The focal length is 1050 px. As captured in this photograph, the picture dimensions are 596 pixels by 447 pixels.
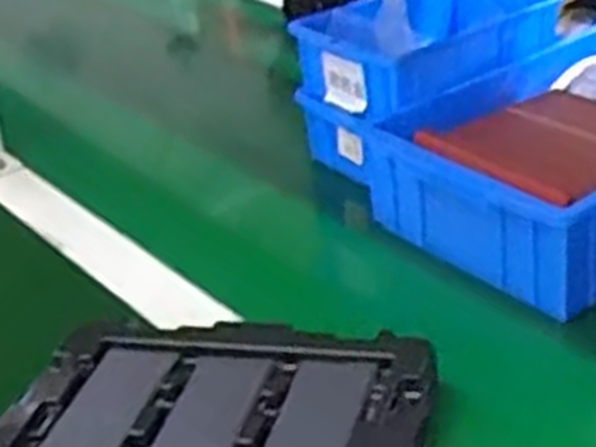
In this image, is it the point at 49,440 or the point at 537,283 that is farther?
the point at 537,283

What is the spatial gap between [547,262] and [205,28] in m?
1.95

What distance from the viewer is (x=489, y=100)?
2.779 feet

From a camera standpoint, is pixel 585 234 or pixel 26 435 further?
pixel 585 234

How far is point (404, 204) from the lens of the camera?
75.2 centimetres

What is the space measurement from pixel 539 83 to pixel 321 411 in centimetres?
43.2

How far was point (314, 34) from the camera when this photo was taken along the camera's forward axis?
82.2 centimetres

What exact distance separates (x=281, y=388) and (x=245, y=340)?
0.05 meters

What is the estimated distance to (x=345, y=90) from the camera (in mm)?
832

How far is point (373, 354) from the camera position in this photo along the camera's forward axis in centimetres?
59.7

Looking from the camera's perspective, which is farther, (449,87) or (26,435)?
(449,87)

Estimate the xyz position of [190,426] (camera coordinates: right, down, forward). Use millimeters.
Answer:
(-54, 105, 569)

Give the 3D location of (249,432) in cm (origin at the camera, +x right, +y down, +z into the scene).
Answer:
(-2.4, 10.7, 55.9)

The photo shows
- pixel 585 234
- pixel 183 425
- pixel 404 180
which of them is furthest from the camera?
pixel 404 180

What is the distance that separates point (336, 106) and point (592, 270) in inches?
10.95

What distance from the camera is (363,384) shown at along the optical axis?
57.3cm

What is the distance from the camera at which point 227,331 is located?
0.63 metres

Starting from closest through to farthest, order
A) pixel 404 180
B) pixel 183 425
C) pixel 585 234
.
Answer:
pixel 183 425 < pixel 585 234 < pixel 404 180

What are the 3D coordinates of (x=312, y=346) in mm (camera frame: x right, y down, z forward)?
(9, 70, 612)

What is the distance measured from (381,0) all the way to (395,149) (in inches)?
7.80

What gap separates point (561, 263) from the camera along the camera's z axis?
2.094 ft

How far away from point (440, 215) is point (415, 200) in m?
0.03

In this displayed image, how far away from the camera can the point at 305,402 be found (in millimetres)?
570
